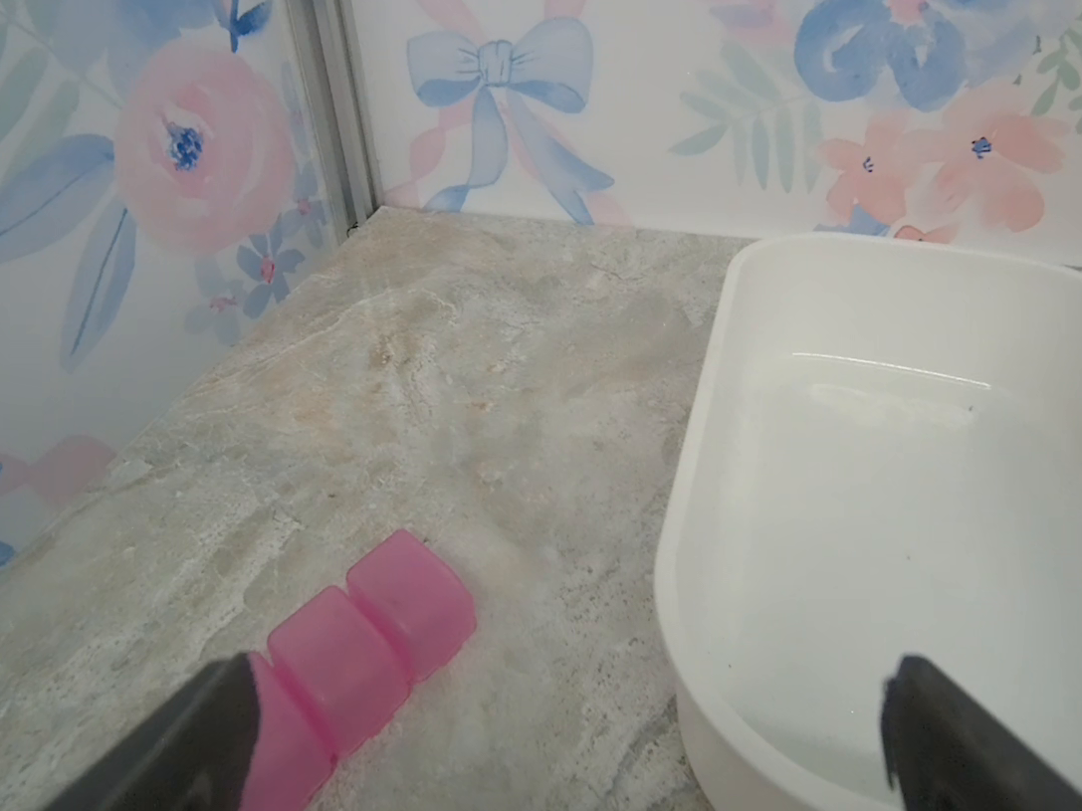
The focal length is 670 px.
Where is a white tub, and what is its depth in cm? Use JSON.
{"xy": [972, 475], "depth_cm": 27.8}
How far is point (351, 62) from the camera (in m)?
0.505
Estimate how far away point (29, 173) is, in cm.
31.4
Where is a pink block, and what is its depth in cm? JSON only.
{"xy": [407, 590], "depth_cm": 22.4}
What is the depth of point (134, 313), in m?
0.377
